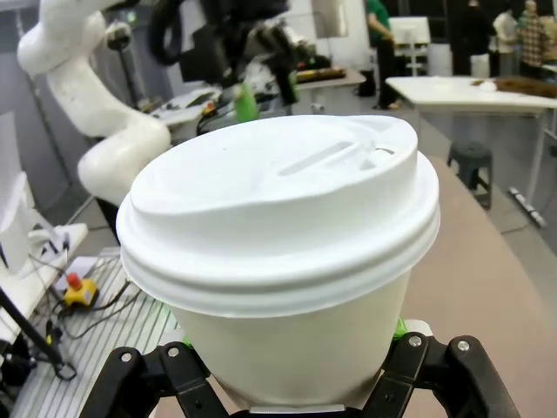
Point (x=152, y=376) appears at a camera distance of 9cm.
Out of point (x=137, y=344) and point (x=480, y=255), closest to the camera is point (x=480, y=255).
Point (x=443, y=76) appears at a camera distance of 393cm.
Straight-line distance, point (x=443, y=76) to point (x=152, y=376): 504cm.
